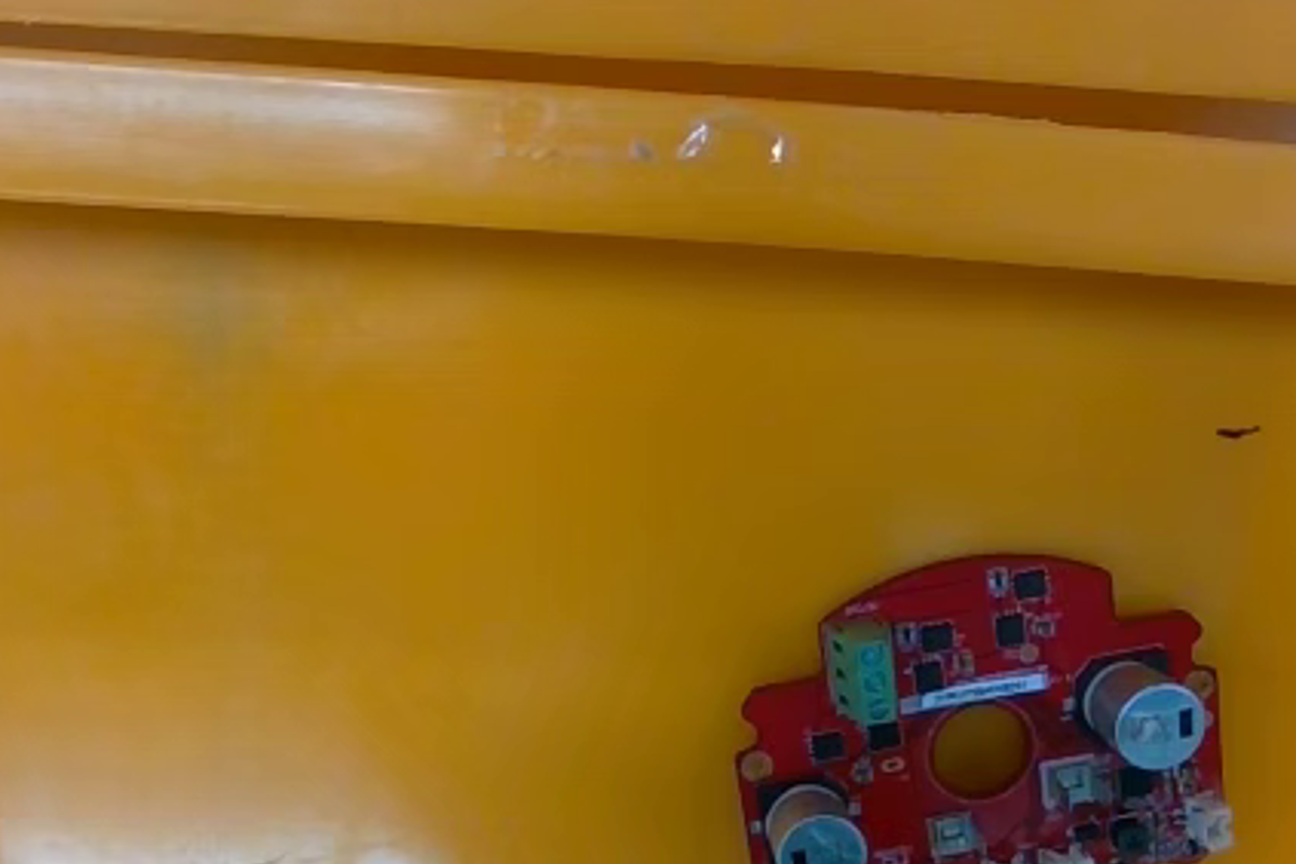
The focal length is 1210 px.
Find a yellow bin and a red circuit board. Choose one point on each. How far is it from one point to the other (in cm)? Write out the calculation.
Yellow bin: pixel (381, 298), depth ~ 19.8 cm
Red circuit board: pixel (948, 638), depth ~ 22.1 cm
Difference in the image plane ~ 11.5 cm
Depth difference = 22.1 - 19.8 = 2.3 cm
Straight-line distance = sqrt(difference in the image plane**2 + depth difference**2) = sqrt(11.5**2 + 2.3**2) = 11.7 cm
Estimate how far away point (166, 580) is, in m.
0.216
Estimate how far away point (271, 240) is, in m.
0.193
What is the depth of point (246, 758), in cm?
23.1
